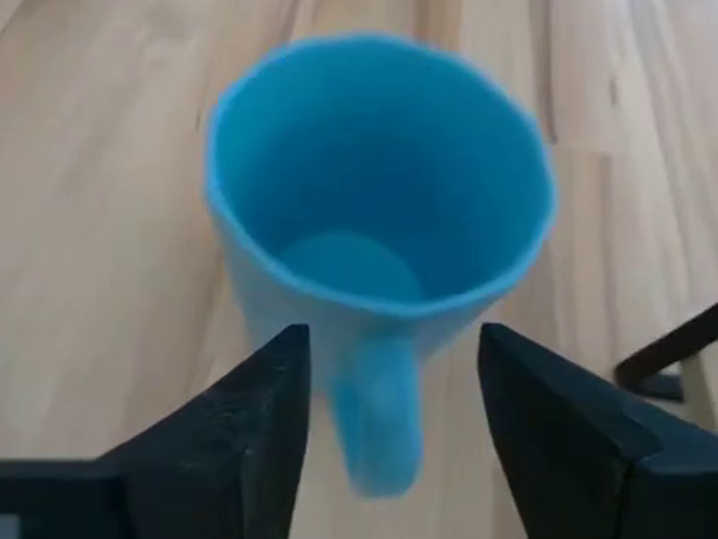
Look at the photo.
If the camera's near clipping plane were pushed steadily outward, which of the light blue mug located at 380,190 or the handle located at 374,391 would get clipped first?
1: the handle
2: the light blue mug
=> 1
If this scene were split into depth-ordered layers for compositing, would the layer for the light blue mug located at 380,190 sit above the layer for the handle located at 374,391?
1: no
2: yes
=> 1
